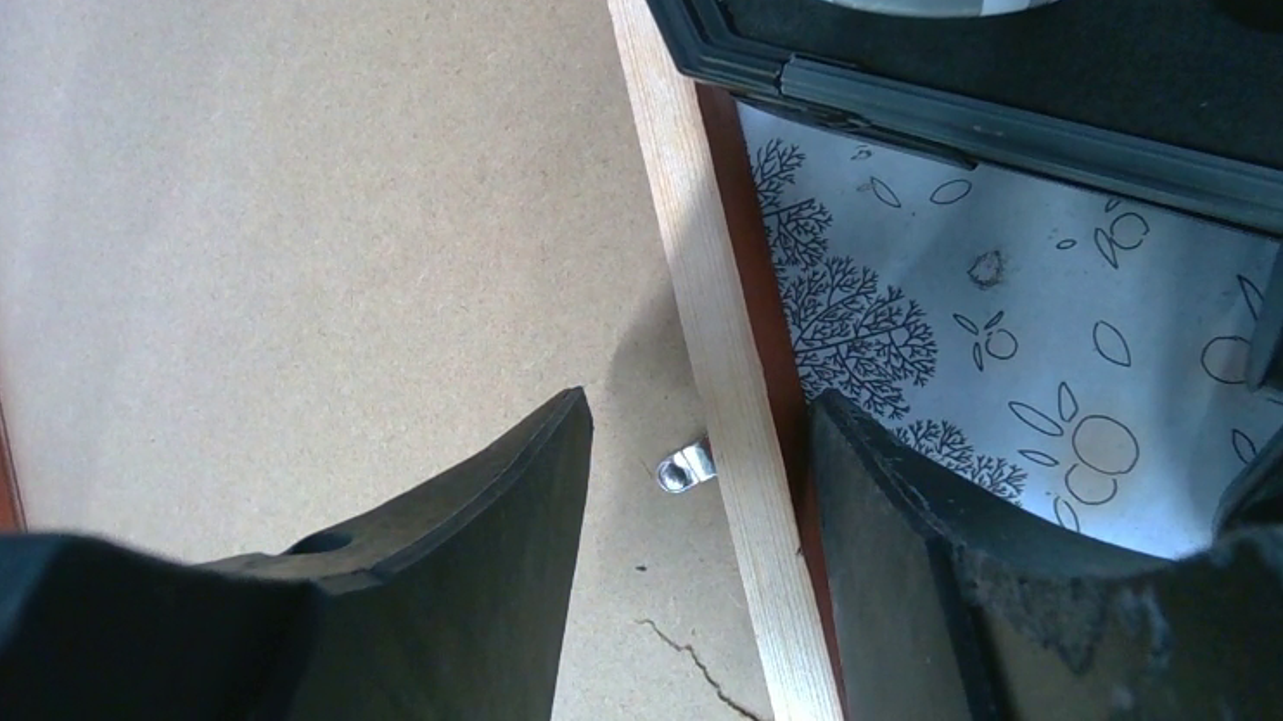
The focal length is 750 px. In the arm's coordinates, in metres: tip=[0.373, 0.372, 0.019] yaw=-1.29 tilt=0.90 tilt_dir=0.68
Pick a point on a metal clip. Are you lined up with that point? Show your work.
Metal clip: pixel (687, 465)
Where the gripper would land, going straight down: (706, 403)
Offset right in the picture ≈ -0.004 m
Offset up in the picture ≈ -0.013 m
Picture right, in the arm's axes = (cos(yaw), sin(yaw)) = (cos(-1.29), sin(-1.29)) = (0.277, -0.961)
Picture up, in the arm's axes = (-sin(yaw), cos(yaw)) = (0.961, 0.277)
Move = offset right × picture right + offset up × picture up = -0.004 × (0.277, -0.961) + (-0.013) × (0.961, 0.277) = (-0.014, 0.000) m
New position = tip + move = (0.373, 0.372) + (-0.014, 0.000) = (0.359, 0.372) m
Length of the move = √((-0.014)² + 0.000²) = 0.014 m
Lined up (within 0.02 m)? 0.014 < 0.02, so yes
